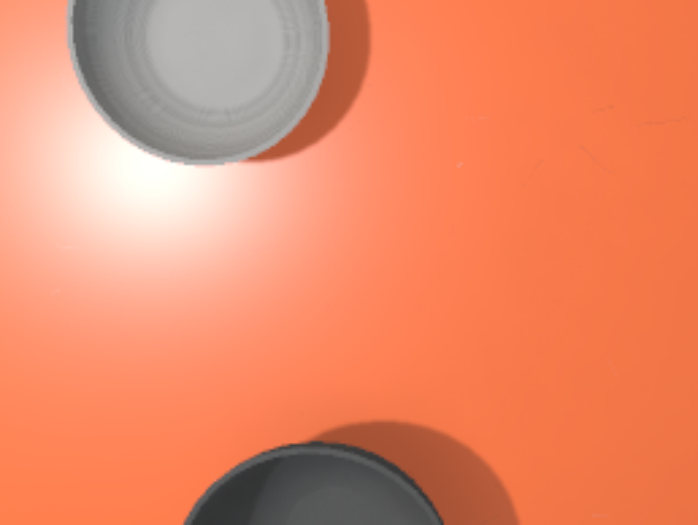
Prompt: Could you estimate how far point (561, 120) is from the camera, in millimetres?
Response: 422 mm

Prompt: At what distance from the camera does point (25, 185) appear, in millimetres?
Response: 475 mm

Prompt: Give the depth of point (215, 423) relative to the camera. I need it in millimetres.
Response: 476 mm

Prompt: Roughly how far is point (215, 423) from point (25, 185) in the actual scene, in millimetres?
Response: 154 mm

